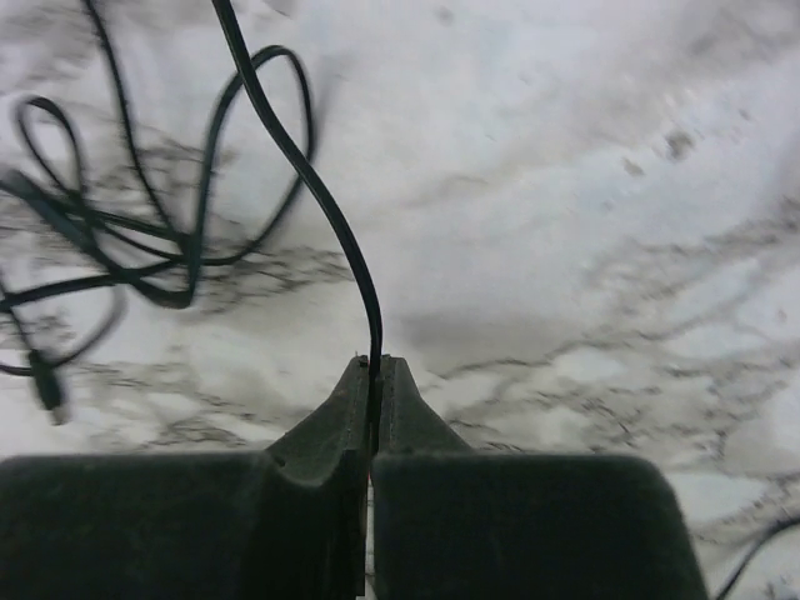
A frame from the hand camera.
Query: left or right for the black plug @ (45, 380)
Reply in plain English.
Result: Relative to the end effector, the black plug @ (45, 380) falls on the left.
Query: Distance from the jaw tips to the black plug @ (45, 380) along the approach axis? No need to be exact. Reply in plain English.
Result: The approach-axis offset between the TCP and the black plug @ (45, 380) is 0.03 m.
